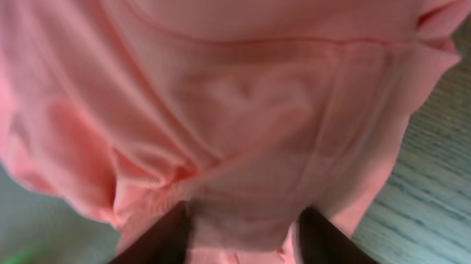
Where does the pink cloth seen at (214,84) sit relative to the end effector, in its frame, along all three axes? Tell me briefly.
Head 1.0 centimetres left, 4.2 centimetres up and 1.7 centimetres forward.
